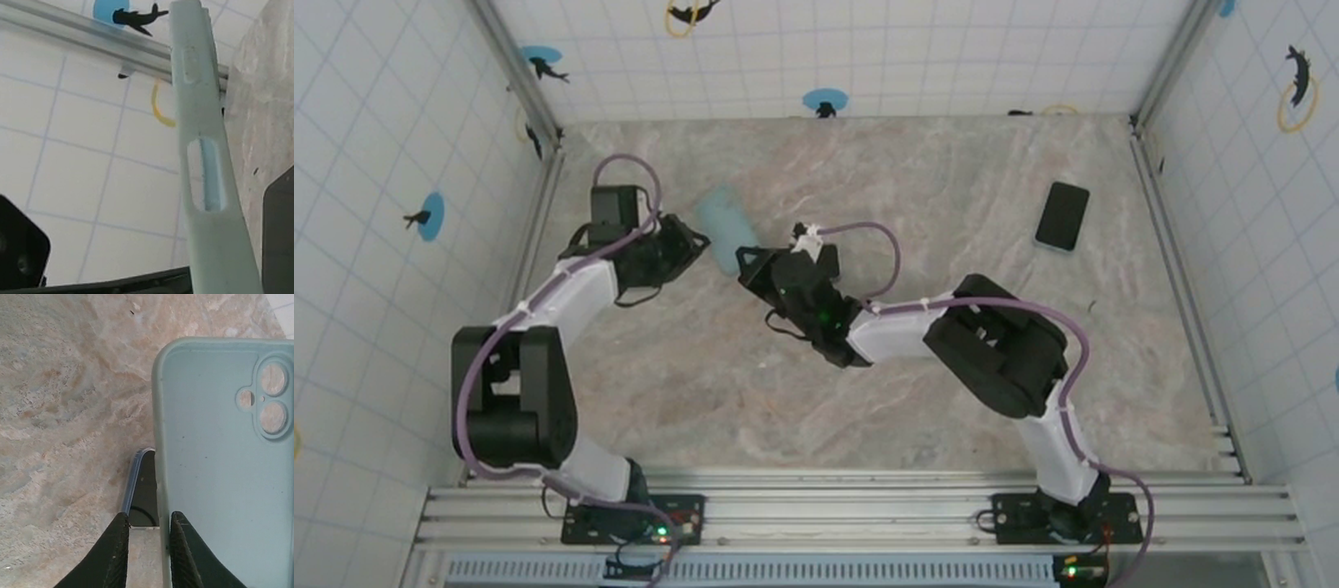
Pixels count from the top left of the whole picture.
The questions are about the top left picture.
Comparing the case located at (217, 266) with the point at (68, 249), the object at greater depth is the point at (68, 249).
Out of the point at (65, 158) and the point at (271, 84), the one further from the camera is the point at (65, 158).
The camera sees the point at (7, 247) at a depth of twenty-one centimetres.
The segment joining the point at (179, 278) and the case located at (217, 266) has a length of eight centimetres.
distance from the point at (68, 249) to the point at (189, 6) is roughly forty-four centimetres
